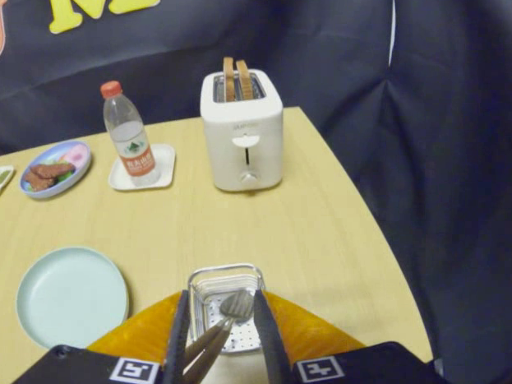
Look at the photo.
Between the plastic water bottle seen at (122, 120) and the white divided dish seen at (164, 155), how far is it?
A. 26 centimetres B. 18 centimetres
B
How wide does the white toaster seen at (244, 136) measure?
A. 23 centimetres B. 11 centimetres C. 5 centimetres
B
